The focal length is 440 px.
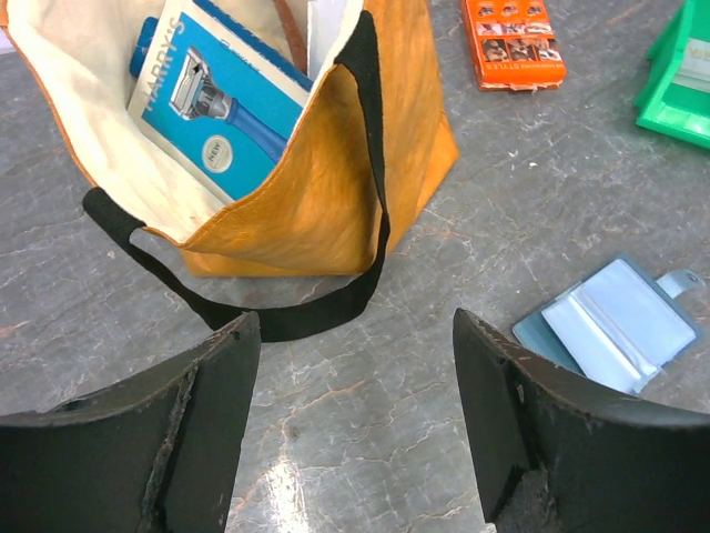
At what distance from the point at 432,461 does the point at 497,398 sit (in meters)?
0.286

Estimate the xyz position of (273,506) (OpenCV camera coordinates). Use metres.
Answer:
(-0.070, 0.189, 0.341)

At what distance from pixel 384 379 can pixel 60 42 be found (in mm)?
330

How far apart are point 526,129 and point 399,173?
0.745 ft

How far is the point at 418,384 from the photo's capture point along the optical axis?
1.249 feet

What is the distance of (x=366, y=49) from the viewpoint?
0.207 meters

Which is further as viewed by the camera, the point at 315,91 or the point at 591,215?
the point at 591,215

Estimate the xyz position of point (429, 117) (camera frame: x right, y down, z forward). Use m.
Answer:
(0.061, -0.134, 0.387)

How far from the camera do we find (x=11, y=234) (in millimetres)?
437

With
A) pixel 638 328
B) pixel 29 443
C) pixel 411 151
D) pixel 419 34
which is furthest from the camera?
pixel 638 328

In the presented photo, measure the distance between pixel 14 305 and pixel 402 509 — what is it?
39.6cm

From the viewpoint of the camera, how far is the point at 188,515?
0.089m

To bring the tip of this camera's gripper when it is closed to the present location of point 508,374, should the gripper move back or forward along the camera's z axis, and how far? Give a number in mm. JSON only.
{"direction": "back", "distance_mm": 54}

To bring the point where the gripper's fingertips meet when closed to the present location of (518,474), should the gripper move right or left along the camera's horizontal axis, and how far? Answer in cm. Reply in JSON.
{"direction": "right", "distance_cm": 3.4}

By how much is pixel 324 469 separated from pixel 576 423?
0.327m

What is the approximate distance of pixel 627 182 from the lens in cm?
47.1

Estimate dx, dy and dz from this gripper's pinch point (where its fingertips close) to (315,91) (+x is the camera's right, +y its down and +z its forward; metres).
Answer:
(-0.019, -0.101, 0.050)

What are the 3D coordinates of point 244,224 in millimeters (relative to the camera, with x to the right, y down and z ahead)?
(-54, -20, 201)

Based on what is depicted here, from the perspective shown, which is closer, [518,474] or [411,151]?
[518,474]

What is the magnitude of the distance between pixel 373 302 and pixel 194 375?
0.322m

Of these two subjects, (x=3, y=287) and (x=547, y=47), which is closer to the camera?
(x=3, y=287)

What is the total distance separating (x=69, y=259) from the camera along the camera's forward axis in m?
0.426

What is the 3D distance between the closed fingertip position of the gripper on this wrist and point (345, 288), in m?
0.254

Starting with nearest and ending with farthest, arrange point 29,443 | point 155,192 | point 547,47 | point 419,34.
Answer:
point 29,443 → point 155,192 → point 419,34 → point 547,47

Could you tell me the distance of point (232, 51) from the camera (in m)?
0.311

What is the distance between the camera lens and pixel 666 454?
4.8 centimetres

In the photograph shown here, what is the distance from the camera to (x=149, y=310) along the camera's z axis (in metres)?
0.406
